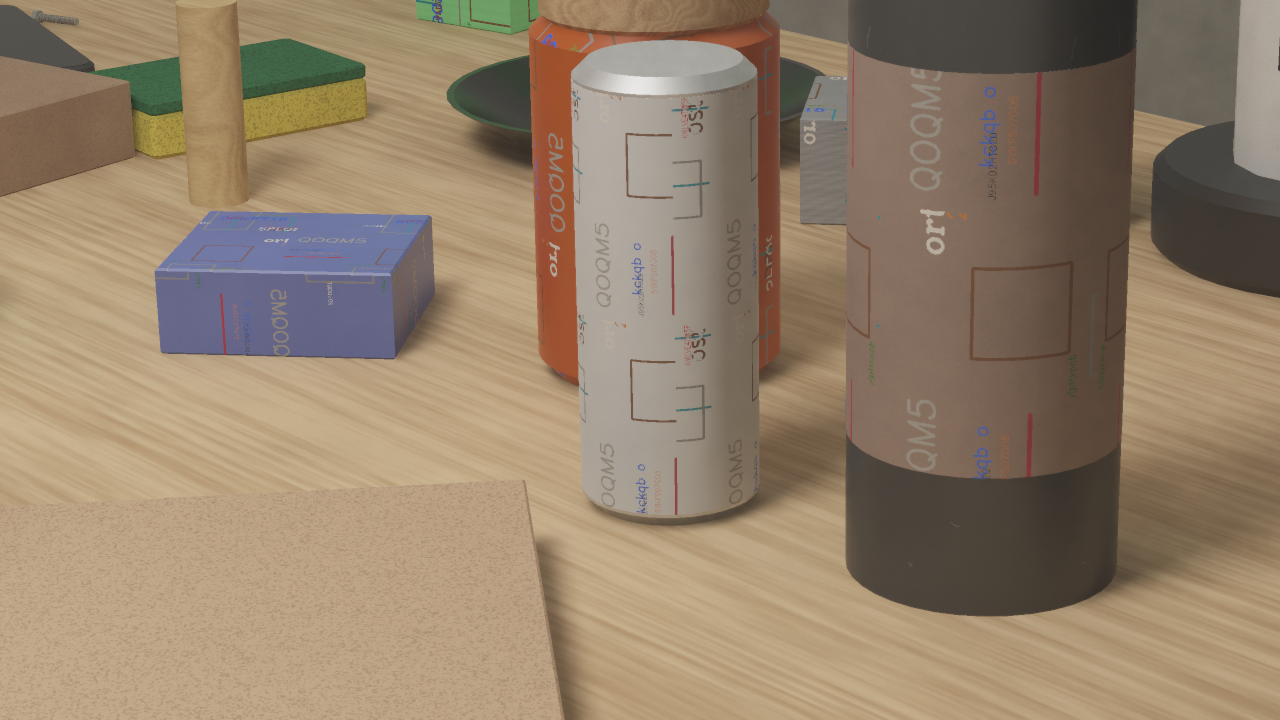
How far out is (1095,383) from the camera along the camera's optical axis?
0.790m

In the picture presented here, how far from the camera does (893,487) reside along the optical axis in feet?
2.627

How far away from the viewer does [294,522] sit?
818 millimetres

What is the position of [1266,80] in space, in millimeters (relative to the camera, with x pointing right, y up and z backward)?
(225, 100, -1065)

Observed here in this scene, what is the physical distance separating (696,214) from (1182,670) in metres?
0.185

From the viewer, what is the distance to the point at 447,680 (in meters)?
0.720

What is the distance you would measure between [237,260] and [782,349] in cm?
18.9

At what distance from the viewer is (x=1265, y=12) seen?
105.9cm

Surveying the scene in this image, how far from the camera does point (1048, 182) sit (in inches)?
30.03

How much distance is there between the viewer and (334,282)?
100.2 cm

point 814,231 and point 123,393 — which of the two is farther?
point 814,231

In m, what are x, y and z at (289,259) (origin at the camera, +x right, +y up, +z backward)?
(-0.120, 0.034, -1.016)

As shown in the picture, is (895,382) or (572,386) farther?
(572,386)

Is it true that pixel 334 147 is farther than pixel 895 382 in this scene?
Yes

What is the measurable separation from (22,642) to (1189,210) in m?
0.496

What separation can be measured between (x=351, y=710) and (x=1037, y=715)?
17.3 centimetres

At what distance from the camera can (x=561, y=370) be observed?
976mm
